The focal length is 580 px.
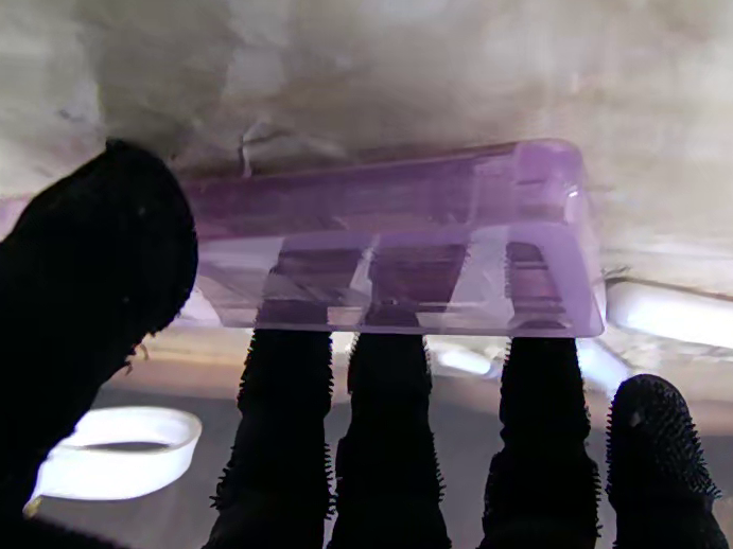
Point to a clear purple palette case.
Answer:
[414, 237]

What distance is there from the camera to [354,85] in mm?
65

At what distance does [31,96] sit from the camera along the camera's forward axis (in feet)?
0.254

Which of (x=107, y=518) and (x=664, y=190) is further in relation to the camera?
(x=107, y=518)

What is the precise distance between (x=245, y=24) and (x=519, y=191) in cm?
3.9

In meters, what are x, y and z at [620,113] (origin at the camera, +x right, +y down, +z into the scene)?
(0.029, -0.018, 0.064)

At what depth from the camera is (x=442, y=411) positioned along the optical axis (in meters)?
0.518

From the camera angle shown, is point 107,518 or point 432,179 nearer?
point 432,179

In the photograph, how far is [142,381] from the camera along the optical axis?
21.59 inches

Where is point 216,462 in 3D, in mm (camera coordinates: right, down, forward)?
(-130, 164, 513)

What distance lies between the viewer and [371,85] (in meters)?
0.065

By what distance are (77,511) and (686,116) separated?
22.26 inches

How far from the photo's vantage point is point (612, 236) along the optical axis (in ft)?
0.345

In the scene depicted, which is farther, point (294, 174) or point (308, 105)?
point (294, 174)

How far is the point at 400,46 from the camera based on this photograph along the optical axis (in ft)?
0.188

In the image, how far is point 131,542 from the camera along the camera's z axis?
0.490 meters

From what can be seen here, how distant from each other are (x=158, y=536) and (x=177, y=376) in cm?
13.6

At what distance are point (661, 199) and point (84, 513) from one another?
0.547 meters
